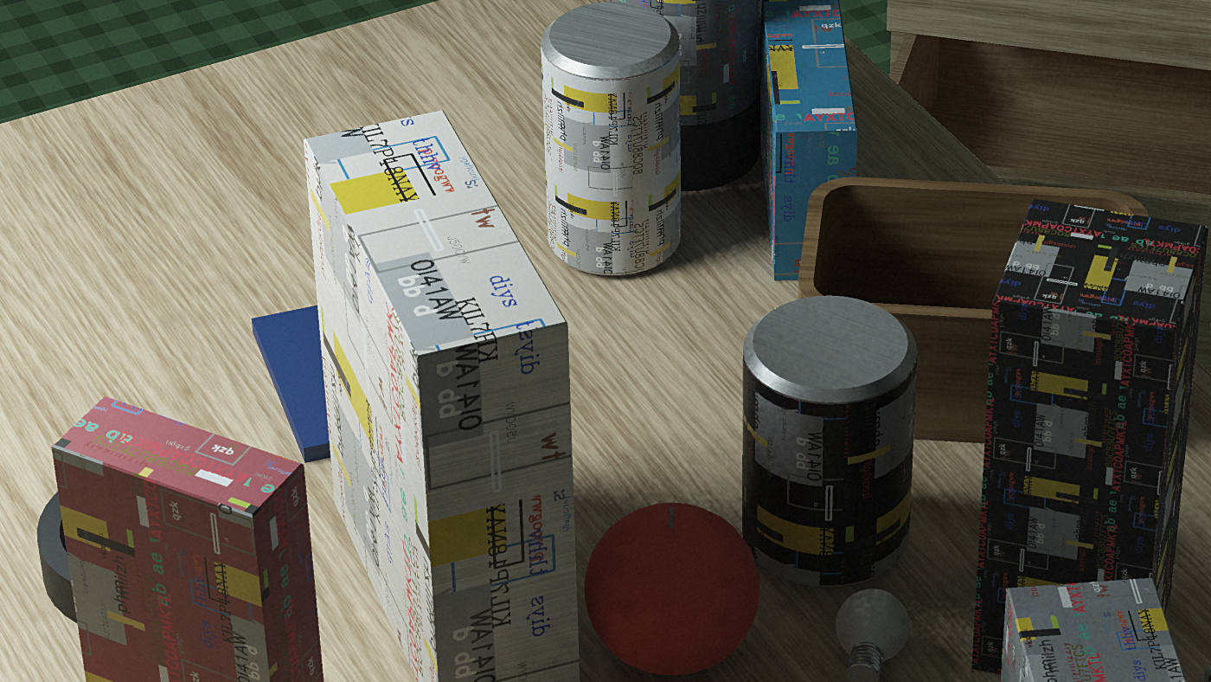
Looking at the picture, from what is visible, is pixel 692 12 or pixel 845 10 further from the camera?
pixel 845 10

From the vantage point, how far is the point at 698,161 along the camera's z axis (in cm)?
176.9

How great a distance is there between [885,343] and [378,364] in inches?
8.78

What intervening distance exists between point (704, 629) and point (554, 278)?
0.315 metres

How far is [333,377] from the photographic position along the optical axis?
1521mm

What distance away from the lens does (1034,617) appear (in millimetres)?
1364

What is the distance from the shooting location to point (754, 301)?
5.587 ft

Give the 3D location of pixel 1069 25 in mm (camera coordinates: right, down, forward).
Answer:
(316, -214, 2388)

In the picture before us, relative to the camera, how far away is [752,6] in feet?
5.695

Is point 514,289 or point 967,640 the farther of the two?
point 967,640

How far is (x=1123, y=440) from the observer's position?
1393 millimetres

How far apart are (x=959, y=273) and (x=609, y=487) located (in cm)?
21.3

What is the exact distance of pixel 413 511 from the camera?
1.416 meters

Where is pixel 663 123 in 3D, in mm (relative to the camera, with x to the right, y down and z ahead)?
(28, -104, 1676)

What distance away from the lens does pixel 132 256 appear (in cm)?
174.3

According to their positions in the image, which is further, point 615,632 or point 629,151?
point 629,151

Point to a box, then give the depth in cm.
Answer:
(1086, 406), 138.9 cm

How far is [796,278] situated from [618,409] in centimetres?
13.2
